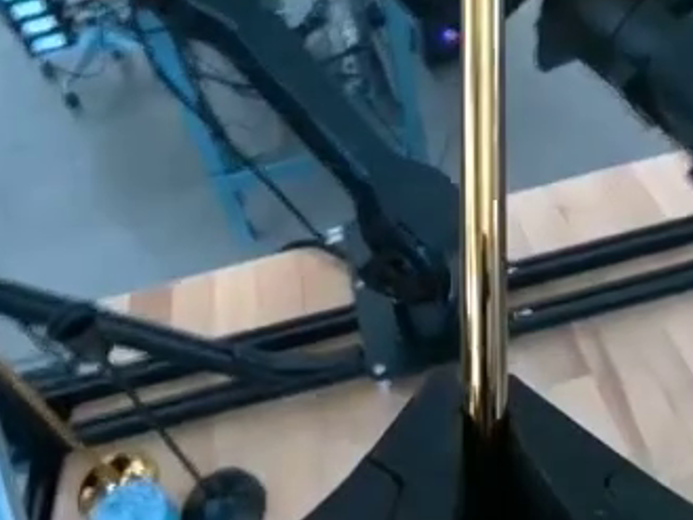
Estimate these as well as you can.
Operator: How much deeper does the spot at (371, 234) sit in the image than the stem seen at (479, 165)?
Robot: 17.5 inches.
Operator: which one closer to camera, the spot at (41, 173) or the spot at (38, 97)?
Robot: The spot at (41, 173).
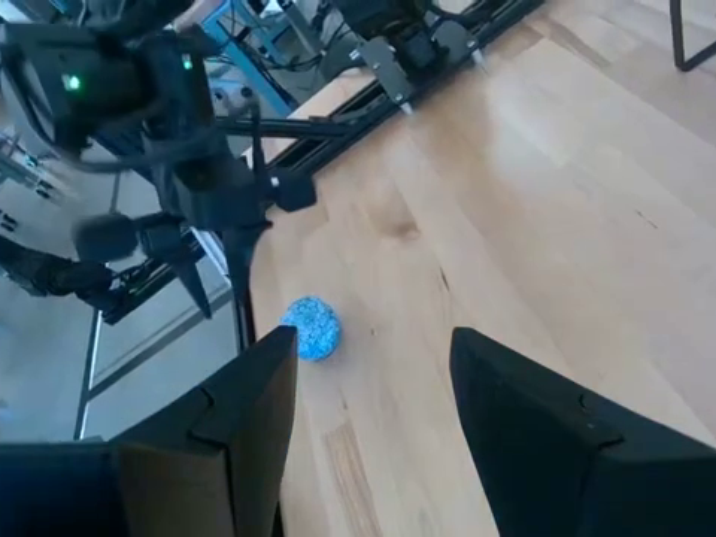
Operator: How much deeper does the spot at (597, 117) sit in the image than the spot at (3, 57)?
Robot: 8.1 inches.
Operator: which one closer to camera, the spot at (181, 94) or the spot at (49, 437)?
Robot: The spot at (181, 94).
